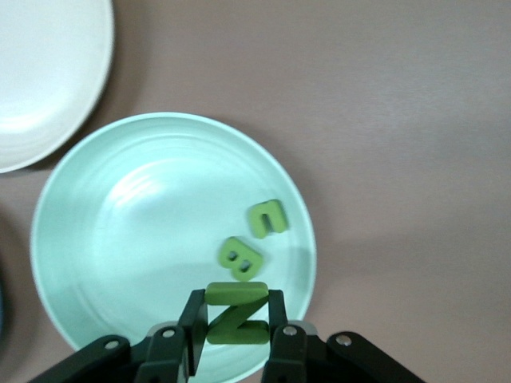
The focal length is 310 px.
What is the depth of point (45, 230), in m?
0.219
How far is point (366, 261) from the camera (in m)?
0.231
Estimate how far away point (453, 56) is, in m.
0.211
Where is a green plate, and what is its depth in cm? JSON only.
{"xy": [140, 205], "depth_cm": 23.3}
